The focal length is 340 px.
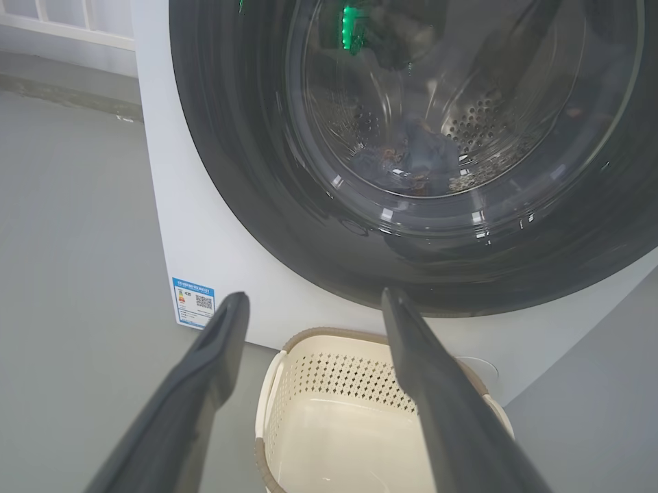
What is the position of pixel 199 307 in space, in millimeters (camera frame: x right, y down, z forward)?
(-203, 96, 522)

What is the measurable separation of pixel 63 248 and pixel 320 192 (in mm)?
598

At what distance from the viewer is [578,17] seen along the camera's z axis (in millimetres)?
250

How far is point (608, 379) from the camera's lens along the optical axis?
0.662 m

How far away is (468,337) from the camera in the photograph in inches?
18.21

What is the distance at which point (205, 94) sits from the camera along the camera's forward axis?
292mm

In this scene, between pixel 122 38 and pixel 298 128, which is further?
pixel 122 38

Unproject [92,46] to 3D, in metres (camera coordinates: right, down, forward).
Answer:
(-0.771, -0.652, 1.030)

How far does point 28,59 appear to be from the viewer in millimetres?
1078

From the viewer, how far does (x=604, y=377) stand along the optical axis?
666mm

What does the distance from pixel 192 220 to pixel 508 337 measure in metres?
0.445

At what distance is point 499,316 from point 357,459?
28.1 centimetres

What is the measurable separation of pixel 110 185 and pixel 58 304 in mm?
357

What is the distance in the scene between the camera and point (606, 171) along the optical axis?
0.285 m

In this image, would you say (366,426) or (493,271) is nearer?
(493,271)

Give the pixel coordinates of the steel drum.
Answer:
[483, 116]

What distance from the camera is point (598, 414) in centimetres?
59.2

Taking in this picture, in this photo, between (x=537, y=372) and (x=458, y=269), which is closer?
(x=458, y=269)

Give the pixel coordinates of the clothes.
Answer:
[428, 155]
